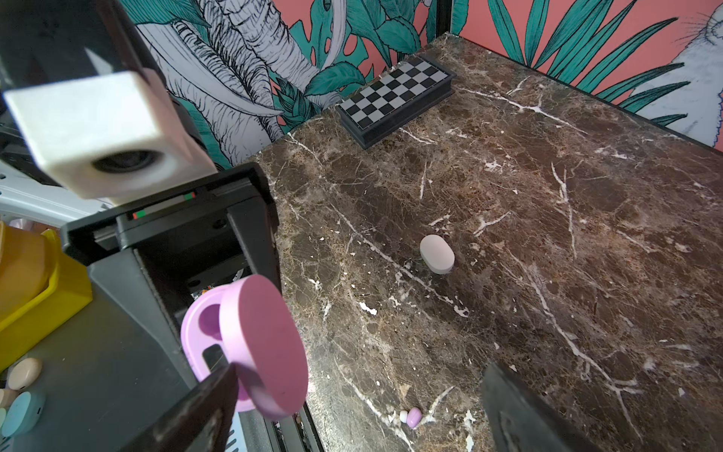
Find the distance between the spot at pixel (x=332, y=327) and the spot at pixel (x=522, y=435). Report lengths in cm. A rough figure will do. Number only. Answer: 35
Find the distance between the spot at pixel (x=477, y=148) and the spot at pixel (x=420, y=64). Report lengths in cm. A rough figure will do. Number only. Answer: 25
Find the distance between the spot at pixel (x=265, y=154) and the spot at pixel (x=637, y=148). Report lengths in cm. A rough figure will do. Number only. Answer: 73
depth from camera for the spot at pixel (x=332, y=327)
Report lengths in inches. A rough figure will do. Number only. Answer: 16
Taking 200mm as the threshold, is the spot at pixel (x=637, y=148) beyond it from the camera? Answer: Yes.
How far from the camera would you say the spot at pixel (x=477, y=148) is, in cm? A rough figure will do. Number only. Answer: 49
